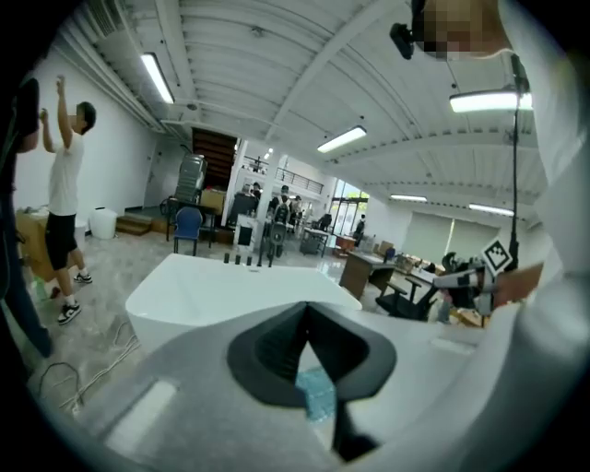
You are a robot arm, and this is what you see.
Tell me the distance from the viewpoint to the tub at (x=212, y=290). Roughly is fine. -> Approximately 0.8 m.
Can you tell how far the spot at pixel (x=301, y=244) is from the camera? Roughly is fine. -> Its depth is about 4.4 m.
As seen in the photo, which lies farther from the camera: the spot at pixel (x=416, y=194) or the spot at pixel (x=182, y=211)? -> That would be the spot at pixel (x=416, y=194).
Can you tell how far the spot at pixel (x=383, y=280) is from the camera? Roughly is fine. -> Roughly 2.3 m from the viewpoint.
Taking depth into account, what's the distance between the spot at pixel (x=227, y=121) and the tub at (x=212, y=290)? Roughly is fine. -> About 3.7 m apart.
